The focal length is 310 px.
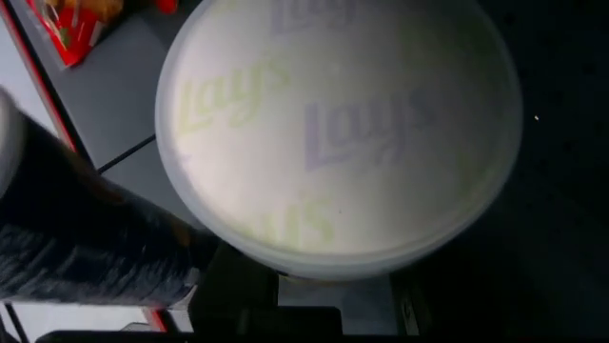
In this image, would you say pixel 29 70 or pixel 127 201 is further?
pixel 29 70

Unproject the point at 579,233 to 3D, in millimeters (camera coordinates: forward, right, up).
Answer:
(240, 215, -48)

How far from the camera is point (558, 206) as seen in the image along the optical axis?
0.241m

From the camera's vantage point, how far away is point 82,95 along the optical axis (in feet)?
1.178

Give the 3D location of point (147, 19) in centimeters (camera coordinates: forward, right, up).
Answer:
(40.7, -20.3, 19.9)

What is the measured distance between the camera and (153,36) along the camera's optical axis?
1.297 ft

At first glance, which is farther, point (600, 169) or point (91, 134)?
point (91, 134)

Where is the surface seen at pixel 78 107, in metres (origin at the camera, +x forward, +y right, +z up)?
(0.352, -0.253, 0.073)

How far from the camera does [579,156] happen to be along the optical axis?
0.678ft

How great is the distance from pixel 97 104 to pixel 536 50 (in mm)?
408

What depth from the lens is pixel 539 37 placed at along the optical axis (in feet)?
0.596

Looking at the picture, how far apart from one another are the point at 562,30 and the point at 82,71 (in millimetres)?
459

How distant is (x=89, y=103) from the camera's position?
0.354m

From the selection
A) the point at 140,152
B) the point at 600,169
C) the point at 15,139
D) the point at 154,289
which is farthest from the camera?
the point at 140,152

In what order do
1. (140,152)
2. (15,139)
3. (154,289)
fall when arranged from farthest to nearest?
(140,152), (154,289), (15,139)

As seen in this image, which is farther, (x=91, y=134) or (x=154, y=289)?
(x=91, y=134)

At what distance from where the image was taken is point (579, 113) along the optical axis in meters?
0.190

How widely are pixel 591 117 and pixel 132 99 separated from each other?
405 millimetres

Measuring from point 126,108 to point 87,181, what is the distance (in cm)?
27.0

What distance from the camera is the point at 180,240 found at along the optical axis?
17.8 cm

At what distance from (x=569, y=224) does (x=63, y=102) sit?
1.674ft

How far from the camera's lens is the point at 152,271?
154 millimetres
